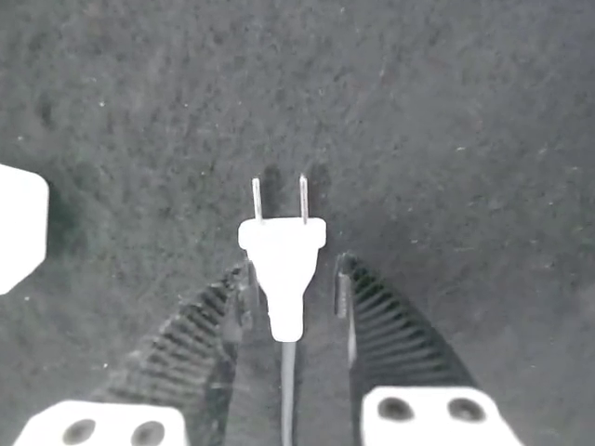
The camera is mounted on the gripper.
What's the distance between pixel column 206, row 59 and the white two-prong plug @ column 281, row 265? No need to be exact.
I get 6 cm.
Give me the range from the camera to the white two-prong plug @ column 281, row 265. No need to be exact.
11 cm from the camera.
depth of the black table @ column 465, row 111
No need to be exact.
The camera is 11 cm from the black table @ column 465, row 111.
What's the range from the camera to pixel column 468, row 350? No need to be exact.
Estimated at 14 cm.
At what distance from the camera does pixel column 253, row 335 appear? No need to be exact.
Around 14 cm.
